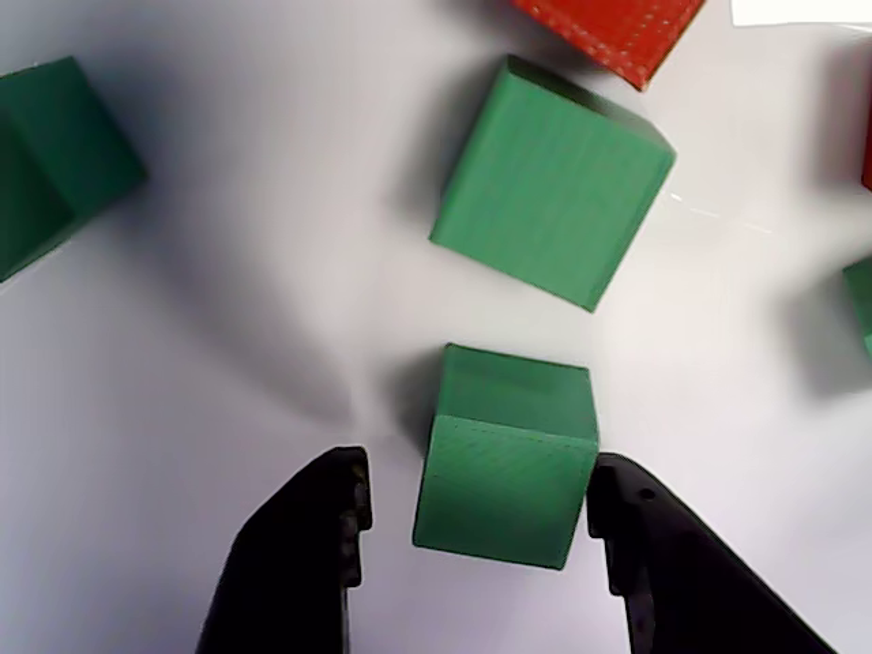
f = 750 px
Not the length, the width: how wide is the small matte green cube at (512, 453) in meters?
about 0.021 meters

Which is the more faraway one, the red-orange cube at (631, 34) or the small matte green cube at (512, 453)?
the small matte green cube

